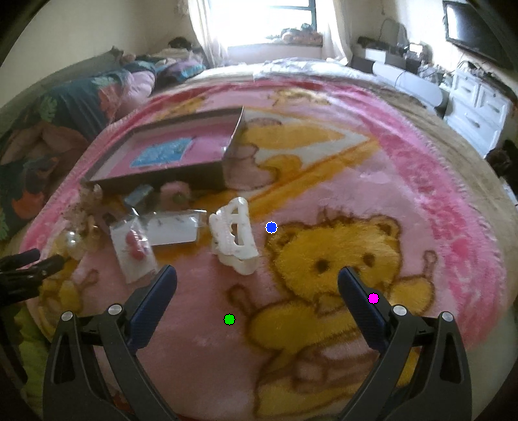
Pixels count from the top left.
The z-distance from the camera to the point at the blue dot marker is 8.1 inches.
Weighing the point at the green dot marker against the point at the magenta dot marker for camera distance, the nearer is the point at the magenta dot marker.
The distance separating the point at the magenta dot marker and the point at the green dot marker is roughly 4.4 inches.
